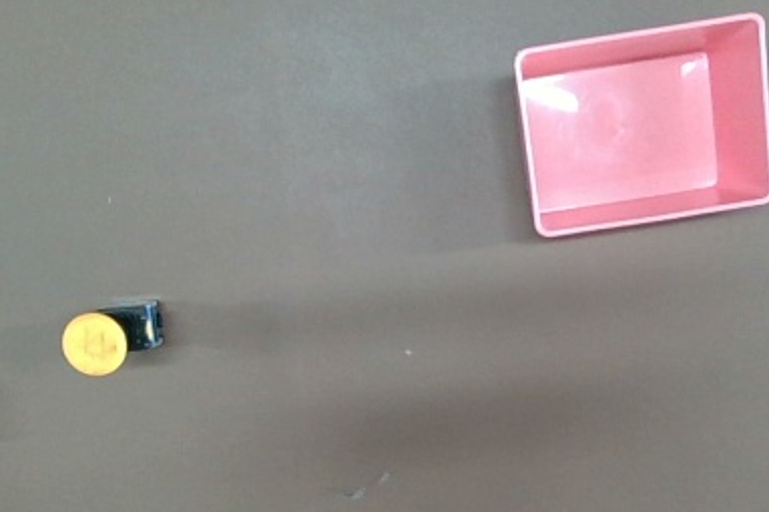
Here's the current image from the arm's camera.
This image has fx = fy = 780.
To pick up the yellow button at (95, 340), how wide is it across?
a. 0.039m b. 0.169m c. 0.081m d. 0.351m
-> a. 0.039m
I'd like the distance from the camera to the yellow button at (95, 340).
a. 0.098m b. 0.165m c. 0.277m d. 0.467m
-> d. 0.467m
